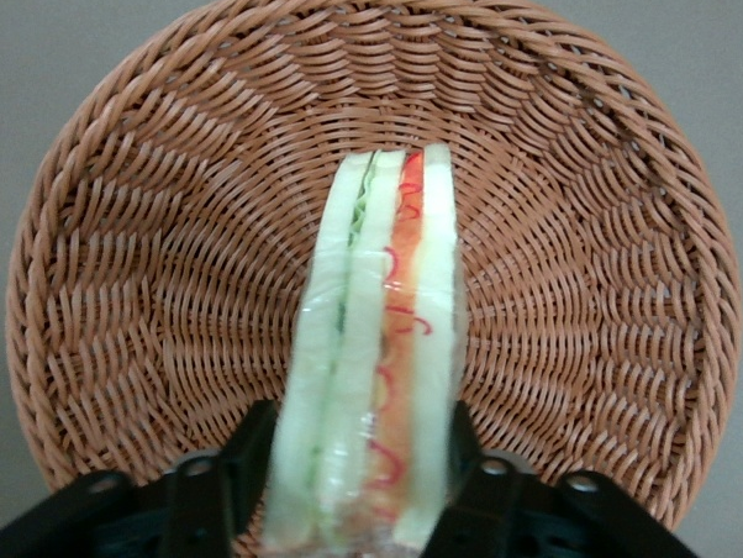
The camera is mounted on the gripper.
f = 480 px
Is the basket at <593, 212> inside 25 centimetres of the manipulator's finger tips? Write 1 for yes and 0 for no.
1
